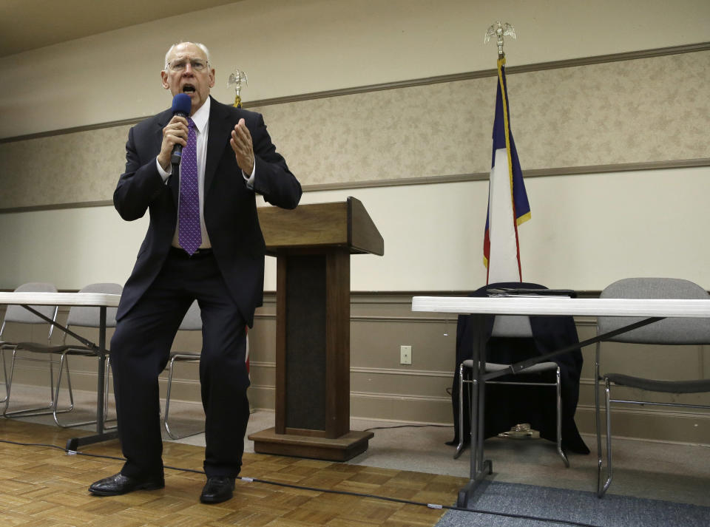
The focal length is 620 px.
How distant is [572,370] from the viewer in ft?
10.0

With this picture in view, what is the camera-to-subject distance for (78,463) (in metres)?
2.61

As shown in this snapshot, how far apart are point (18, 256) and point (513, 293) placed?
4.81m

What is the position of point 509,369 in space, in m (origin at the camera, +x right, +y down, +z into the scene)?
(0.56, 0.38, 2.21)

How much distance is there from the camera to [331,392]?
2.81 m

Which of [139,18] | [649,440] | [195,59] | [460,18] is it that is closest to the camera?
[195,59]

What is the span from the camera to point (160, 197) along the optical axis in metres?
2.13

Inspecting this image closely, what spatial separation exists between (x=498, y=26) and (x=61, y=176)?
12.4ft

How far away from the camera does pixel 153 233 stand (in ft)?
6.95

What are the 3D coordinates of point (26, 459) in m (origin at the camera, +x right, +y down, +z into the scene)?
(-1.41, 0.84, 2.64)

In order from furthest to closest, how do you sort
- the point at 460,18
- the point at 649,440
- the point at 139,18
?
the point at 139,18 → the point at 460,18 → the point at 649,440

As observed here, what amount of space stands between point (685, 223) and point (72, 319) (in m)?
3.83

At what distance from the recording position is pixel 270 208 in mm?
2842

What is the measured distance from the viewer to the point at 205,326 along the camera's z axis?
214cm

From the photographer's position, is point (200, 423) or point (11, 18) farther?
point (11, 18)

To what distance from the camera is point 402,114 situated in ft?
13.3

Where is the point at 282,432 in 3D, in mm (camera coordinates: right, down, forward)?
(-343, 793, 2900)

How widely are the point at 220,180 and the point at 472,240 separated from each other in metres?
2.04

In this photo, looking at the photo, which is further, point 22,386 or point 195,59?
point 22,386

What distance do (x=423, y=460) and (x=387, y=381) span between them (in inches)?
44.6

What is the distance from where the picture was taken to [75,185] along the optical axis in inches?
204

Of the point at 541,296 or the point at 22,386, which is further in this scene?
the point at 22,386

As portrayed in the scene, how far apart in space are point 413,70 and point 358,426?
2.30m
